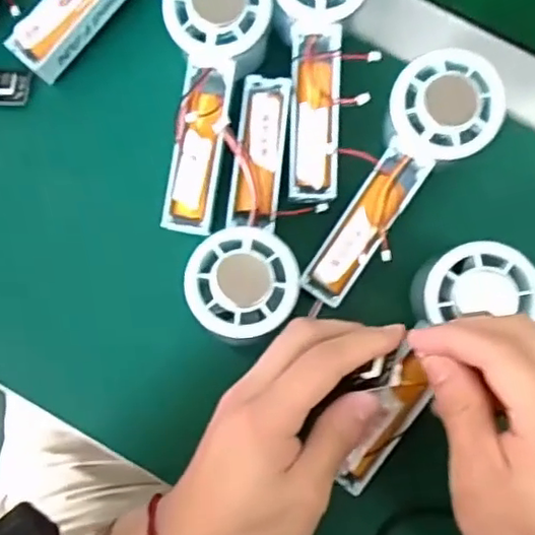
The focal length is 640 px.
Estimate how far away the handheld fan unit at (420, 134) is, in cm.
35.6
